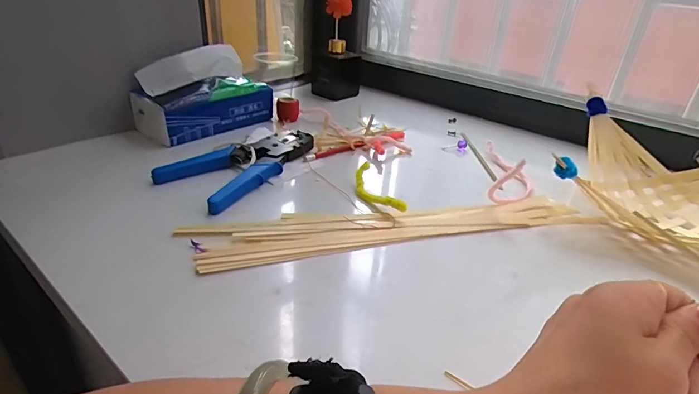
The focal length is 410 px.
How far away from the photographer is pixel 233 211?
0.416 metres

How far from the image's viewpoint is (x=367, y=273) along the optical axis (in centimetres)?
133.5

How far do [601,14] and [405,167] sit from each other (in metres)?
0.407

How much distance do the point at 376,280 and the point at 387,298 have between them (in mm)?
73

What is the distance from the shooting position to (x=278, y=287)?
51.17 inches

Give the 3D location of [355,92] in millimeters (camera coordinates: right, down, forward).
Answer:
(12, -203, 799)

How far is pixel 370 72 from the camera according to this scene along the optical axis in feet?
2.551

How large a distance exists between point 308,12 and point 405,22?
21.2 centimetres

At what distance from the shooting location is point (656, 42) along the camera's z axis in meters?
0.646

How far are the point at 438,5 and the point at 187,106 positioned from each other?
0.574 metres

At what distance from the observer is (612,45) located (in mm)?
685

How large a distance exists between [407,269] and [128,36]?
2.991ft

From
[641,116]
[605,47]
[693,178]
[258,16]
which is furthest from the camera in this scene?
[258,16]

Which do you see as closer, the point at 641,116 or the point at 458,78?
the point at 641,116

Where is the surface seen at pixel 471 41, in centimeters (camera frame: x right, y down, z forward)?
(24.5, -31.4, 82.8)

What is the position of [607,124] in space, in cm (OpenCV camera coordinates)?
(30.6, -8.6, 48.8)

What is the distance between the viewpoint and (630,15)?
0.656m

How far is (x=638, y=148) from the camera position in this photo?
1.589 ft

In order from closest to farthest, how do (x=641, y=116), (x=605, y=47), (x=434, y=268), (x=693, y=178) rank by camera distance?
(x=693, y=178), (x=641, y=116), (x=605, y=47), (x=434, y=268)

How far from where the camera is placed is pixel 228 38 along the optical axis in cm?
82.3

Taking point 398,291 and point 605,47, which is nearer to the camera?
point 605,47

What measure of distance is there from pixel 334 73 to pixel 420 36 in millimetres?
249

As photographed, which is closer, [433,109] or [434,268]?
[433,109]
